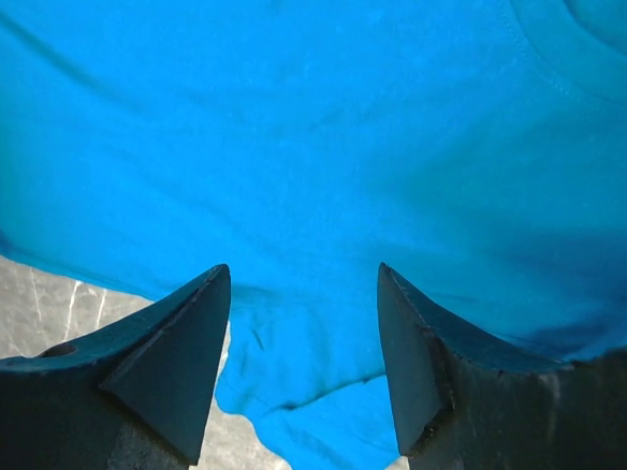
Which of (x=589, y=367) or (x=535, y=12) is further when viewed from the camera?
(x=535, y=12)

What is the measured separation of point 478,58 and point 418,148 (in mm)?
44

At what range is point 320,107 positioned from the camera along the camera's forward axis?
0.207m

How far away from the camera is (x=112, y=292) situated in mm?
312

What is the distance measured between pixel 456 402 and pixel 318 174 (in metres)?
0.162

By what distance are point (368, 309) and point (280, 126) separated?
0.107 m

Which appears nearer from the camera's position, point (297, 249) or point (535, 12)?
point (535, 12)

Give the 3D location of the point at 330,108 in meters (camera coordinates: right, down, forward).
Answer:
(0.008, -0.062, 0.205)

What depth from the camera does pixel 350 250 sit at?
8.63 inches

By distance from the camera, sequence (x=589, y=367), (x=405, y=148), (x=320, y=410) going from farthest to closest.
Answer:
(x=320, y=410), (x=405, y=148), (x=589, y=367)

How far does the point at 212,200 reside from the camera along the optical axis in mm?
251

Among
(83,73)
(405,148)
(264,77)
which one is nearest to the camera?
(405,148)

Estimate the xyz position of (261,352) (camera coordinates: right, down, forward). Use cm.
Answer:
(-3.2, 7.2, 26.1)

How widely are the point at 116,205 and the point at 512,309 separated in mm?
251

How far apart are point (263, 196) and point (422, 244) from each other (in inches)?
3.54

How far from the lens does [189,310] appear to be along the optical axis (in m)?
0.105

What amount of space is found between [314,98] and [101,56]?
14.9 cm

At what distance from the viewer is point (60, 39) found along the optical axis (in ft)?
0.888

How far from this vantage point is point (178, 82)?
240 millimetres

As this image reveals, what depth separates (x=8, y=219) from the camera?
13.61 inches

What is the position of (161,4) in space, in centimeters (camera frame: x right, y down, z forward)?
(-8.5, -12.9, 23.1)

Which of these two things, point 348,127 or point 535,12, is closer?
point 535,12

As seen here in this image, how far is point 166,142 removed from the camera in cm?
25.4
